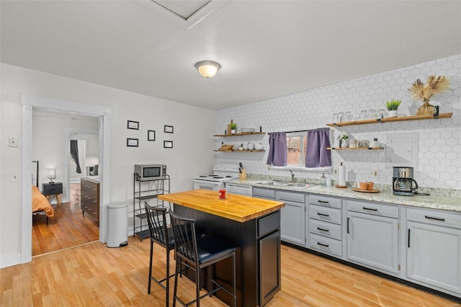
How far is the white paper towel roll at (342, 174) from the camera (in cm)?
332.6
